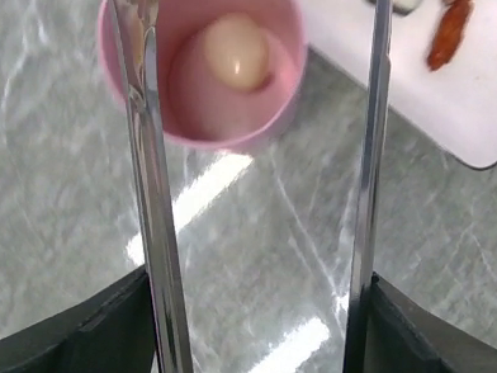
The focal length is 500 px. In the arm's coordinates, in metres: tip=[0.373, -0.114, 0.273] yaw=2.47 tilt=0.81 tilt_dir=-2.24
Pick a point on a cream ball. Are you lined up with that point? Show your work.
Cream ball: at (236, 45)
Going straight down, the gripper lands at: (276, 218)
Error right in the picture ≈ -0.028 m
Error up in the picture ≈ 0.127 m
Picture right, in the arm's axes = (cos(yaw), sin(yaw)) = (cos(2.47), sin(2.47)) = (-0.783, 0.622)
Picture up, in the arm's axes = (-sin(yaw), cos(yaw)) = (-0.622, -0.783)
Move = error right × picture right + error up × picture up = -0.028 × (-0.783, 0.622) + 0.127 × (-0.622, -0.783) = (-0.057, -0.117) m
New position = tip + move = (0.373, -0.114) + (-0.057, -0.117) = (0.316, -0.231) m
Distance to move = √((-0.057)² + (-0.117)²) = 0.130 m
Lined up (within 0.02 m)? 0.130 ≥ 0.02, so no
